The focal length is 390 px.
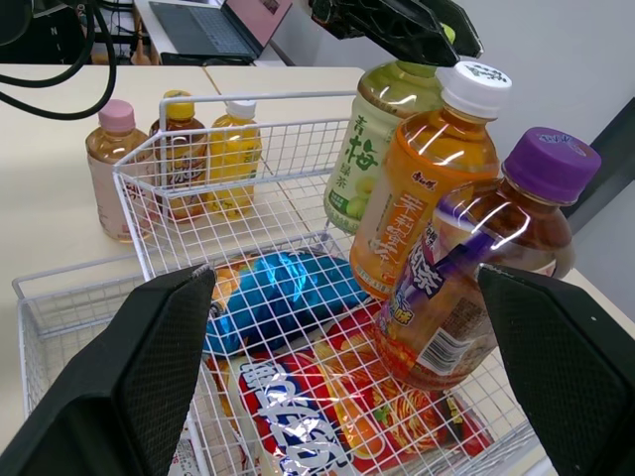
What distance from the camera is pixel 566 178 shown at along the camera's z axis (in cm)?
15.9

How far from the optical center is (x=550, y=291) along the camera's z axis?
75mm

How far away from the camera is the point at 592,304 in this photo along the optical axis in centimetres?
7.1

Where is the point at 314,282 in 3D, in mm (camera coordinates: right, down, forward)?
(-3, 37, 363)

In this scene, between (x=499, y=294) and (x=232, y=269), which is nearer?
(x=499, y=294)

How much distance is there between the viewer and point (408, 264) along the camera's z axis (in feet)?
0.750

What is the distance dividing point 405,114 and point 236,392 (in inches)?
9.13

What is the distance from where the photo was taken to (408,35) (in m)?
0.228

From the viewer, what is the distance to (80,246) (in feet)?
1.403

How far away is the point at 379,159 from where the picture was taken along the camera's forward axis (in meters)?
0.286

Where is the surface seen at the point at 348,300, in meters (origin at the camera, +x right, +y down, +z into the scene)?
(0.030, 0.056, 0.371)

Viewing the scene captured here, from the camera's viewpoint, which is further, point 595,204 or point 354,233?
point 595,204

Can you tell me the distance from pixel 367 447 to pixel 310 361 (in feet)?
0.245

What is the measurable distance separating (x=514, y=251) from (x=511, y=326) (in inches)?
3.77

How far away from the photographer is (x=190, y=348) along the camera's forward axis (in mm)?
82

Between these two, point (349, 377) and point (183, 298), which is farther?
point (349, 377)

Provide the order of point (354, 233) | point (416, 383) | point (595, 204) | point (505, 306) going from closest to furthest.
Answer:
point (505, 306) → point (416, 383) → point (354, 233) → point (595, 204)

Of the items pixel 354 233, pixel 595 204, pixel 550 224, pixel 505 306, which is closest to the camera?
pixel 505 306

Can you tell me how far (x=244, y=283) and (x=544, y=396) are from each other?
276 millimetres

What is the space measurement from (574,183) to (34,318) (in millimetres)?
412

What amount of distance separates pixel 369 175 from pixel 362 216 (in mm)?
33

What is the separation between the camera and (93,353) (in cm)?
6.1

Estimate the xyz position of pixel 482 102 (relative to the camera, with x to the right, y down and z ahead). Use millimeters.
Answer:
(86, -72, 198)
